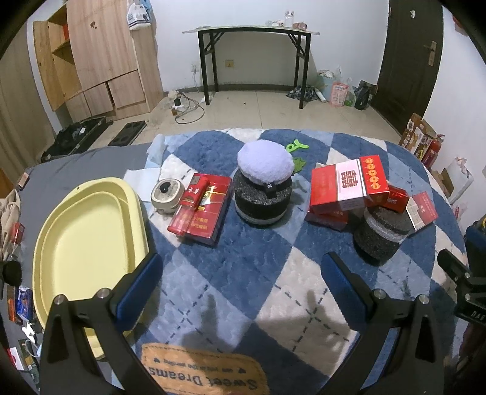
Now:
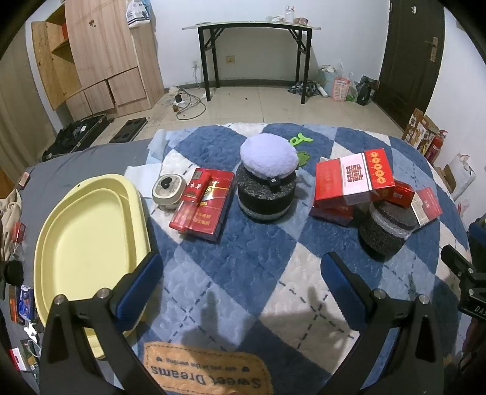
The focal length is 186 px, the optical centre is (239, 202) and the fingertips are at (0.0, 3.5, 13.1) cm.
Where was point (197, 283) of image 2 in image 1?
[194, 286]
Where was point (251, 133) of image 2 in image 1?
[249, 139]
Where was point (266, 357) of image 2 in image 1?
[262, 359]
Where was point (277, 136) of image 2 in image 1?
[273, 143]
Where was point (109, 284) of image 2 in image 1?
[109, 285]
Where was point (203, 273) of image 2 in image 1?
[200, 276]
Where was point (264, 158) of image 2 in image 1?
[261, 164]
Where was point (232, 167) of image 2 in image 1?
[230, 173]
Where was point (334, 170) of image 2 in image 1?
[330, 176]
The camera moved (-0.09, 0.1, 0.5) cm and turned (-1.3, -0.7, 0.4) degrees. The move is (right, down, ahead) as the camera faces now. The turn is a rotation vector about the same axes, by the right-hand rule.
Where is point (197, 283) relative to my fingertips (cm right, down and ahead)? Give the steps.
Same point in image 1: (194, 286)
Lens distortion: small
Corrected for the turn = (194, 286) rotated by (1.3, 0.7, -0.4) degrees = (197, 281)
Shift in y = 281 − 283 = -2 px, too small to triangulate
Estimated depth ≈ 19.4 cm
Right of the camera ≈ -4.7 cm
Down from the camera ≈ 9.2 cm
From the fingertips = (right, down, depth) − fingertips = (-4.7, 9.2, 19.4) − (0.0, 3.5, 13.1) = (-4.7, 5.7, 6.3) cm
Between the fingers? no
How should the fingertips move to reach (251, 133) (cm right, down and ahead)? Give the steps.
Same point in image 1: (249, 139)
Lens distortion: small
Corrected for the turn = (249, 139) rotated by (1.3, 0.7, -0.4) degrees = (251, 134)
Shift in y = 134 − 133 = 1 px, too small to triangulate
Estimated depth ≈ 31.3 cm
Right of the camera ≈ 2.3 cm
Down from the camera ≈ -12.3 cm
From the fingertips = (right, down, depth) − fingertips = (2.3, -12.3, 31.3) − (0.0, 3.5, 13.1) = (2.3, -15.8, 18.2) cm
Between the fingers? no
